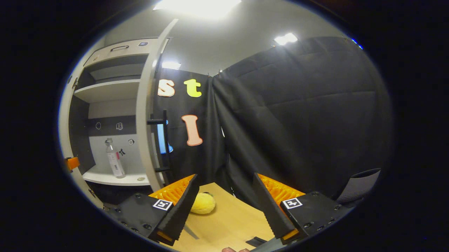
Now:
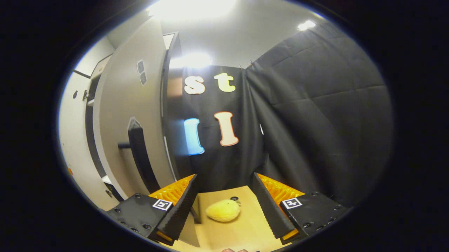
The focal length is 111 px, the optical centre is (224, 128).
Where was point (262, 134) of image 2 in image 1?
[223, 136]
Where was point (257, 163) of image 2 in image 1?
[221, 162]
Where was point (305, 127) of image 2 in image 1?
[262, 128]
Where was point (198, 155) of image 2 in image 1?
[168, 153]
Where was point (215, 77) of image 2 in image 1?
[185, 82]
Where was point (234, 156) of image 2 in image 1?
[200, 156]
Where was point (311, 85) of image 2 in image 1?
[269, 94]
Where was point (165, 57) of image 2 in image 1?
[158, 60]
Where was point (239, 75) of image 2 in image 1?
[206, 82]
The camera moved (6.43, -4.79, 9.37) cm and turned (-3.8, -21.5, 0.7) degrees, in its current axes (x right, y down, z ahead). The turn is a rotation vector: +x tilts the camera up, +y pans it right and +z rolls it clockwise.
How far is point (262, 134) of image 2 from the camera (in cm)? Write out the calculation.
Match in image 1: (223, 136)
Lens distortion: small
With the camera's turn undone = (223, 136) rotated by (3.8, 21.5, -0.7) degrees = (267, 129)
Parallax in x = 267 - 262 = 5 px, too small to triangulate
Depth ~ 95.8 cm
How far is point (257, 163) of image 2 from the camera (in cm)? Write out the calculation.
Match in image 1: (221, 162)
Lens distortion: too large to triangulate
Depth ~ 91.8 cm
